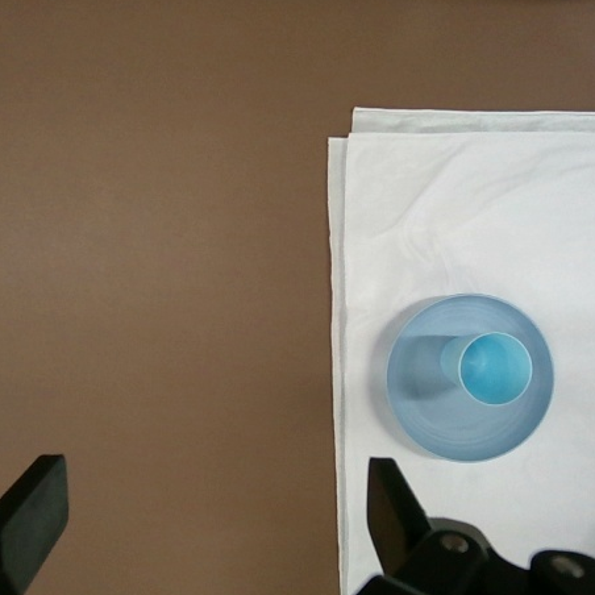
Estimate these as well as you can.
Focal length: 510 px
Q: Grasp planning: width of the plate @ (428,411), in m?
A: 0.198 meters
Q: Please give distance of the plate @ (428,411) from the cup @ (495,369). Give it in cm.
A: 9.2 centimeters
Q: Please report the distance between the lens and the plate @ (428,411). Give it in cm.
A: 60.8 centimeters
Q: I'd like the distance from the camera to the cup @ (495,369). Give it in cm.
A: 57.1 centimeters
